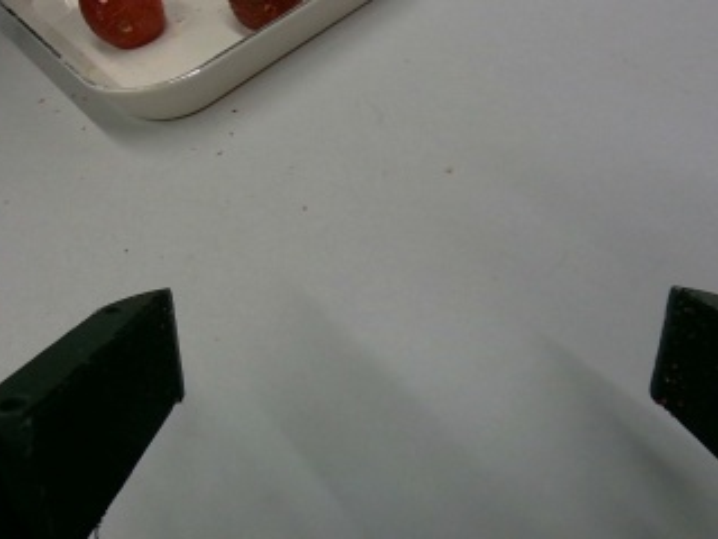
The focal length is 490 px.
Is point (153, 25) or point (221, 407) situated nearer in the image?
point (221, 407)

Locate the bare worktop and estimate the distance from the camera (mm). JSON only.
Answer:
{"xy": [479, 183], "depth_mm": 147}

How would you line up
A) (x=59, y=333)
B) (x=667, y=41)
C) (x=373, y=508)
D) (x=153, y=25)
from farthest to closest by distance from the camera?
1. (x=153, y=25)
2. (x=667, y=41)
3. (x=59, y=333)
4. (x=373, y=508)

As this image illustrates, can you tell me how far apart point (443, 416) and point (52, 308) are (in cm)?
11.4

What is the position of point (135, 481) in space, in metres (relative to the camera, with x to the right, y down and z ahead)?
(-0.051, 0.049, 0.113)

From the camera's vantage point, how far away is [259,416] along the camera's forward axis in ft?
0.39

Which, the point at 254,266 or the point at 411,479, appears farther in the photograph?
the point at 254,266

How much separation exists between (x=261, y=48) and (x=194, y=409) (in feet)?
0.42

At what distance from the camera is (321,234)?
14.4cm

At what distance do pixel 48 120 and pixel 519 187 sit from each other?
176 mm

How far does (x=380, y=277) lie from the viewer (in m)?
0.13

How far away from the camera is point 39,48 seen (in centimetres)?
21.6

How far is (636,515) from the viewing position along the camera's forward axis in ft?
0.32

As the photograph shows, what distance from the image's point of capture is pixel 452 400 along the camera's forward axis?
11.4 centimetres

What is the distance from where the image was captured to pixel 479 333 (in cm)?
12.2

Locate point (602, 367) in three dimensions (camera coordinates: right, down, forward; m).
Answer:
(0.057, 0.023, 0.113)

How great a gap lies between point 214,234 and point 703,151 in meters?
0.15

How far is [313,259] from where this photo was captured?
14.0 cm
